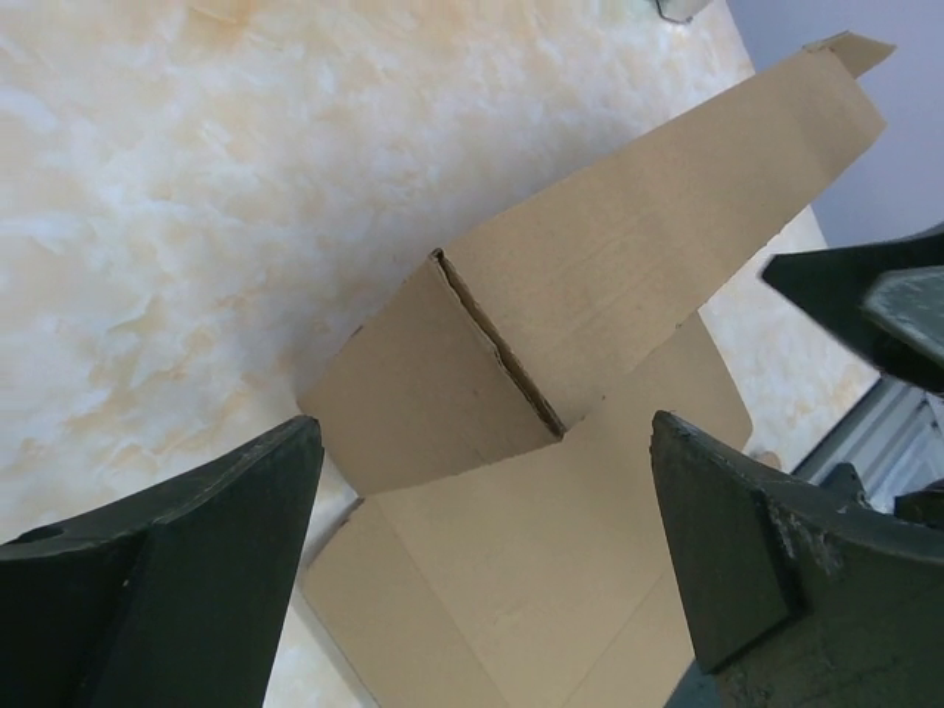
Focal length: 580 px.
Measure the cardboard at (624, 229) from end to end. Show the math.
Actual size ≈ 34.5 cm
Edges: (350, 480), (834, 37)
Size in the image = √((834 - 350)² + (480 - 37)²) = 656 px
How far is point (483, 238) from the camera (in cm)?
15.8
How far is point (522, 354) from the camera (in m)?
0.151
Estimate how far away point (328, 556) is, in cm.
29.4
